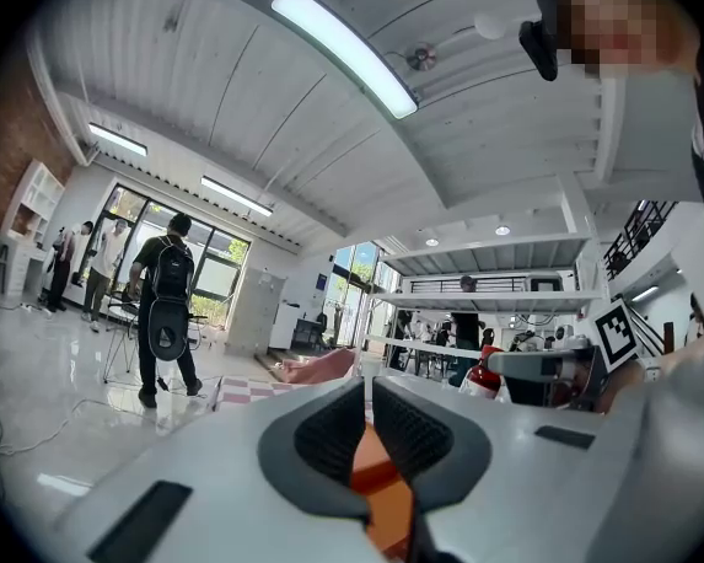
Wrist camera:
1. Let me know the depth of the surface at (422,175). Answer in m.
Around 1.75 m
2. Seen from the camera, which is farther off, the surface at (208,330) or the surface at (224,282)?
The surface at (224,282)
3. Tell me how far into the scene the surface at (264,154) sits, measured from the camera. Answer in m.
Around 2.08 m
